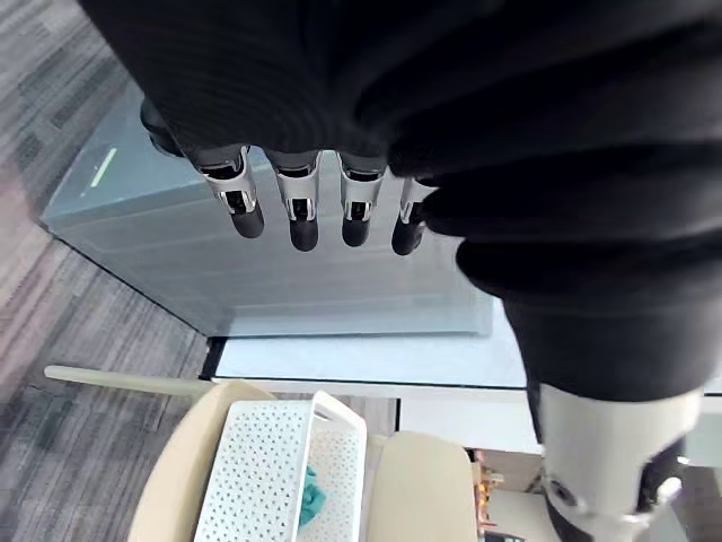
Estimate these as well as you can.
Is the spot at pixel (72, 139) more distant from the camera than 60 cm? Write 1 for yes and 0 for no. 1
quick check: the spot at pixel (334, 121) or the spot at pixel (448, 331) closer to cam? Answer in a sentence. That's the spot at pixel (334, 121).
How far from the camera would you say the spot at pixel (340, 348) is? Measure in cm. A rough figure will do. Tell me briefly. Somewhere near 94 cm.
